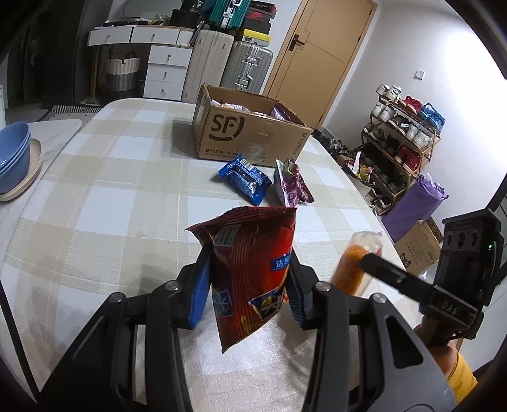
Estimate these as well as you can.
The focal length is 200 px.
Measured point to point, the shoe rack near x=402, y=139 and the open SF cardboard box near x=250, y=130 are 178.7 cm apart.
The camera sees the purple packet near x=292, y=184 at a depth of 30.5 cm.
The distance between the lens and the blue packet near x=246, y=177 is 29.4 cm.
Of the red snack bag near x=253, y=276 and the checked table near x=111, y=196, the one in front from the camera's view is the red snack bag.
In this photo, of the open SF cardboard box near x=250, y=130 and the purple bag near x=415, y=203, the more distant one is the purple bag.
